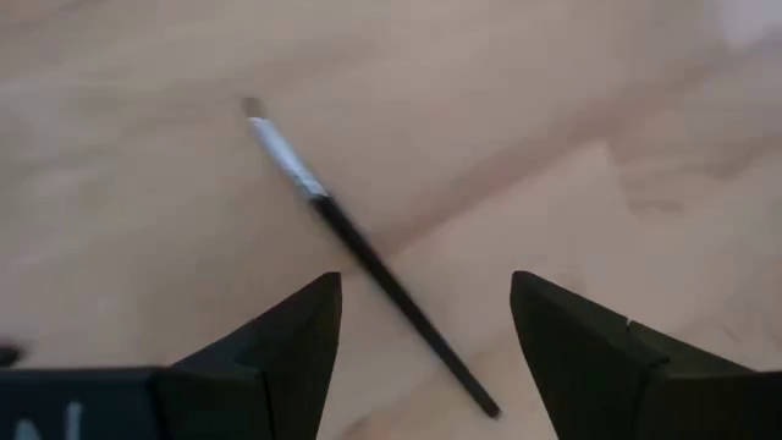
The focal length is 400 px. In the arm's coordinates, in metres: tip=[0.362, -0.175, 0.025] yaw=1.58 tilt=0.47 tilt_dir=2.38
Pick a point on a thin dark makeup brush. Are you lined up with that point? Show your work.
Thin dark makeup brush: pixel (354, 249)
Going straight down, the gripper lands at: (393, 276)
Error right in the image ≈ -0.014 m
Error up in the image ≈ 0.010 m
Image right, in the arm's axes = (cos(yaw), sin(yaw)) = (cos(1.58), sin(1.58)) = (-0.009, 1.000)
Image up, in the arm's axes = (-sin(yaw), cos(yaw)) = (-1.000, -0.009)
Move = error right × image right + error up × image up = -0.014 × (-0.009, 1.000) + 0.010 × (-1.000, -0.009) = (-0.010, -0.014) m
Target = tip + move = (0.362, -0.175) + (-0.010, -0.014) = (0.352, -0.189) m
Length of the move = √((-0.010)² + (-0.014)²) = 0.017 m
Lined up (within 0.02 m)? 0.017 < 0.02, so yes
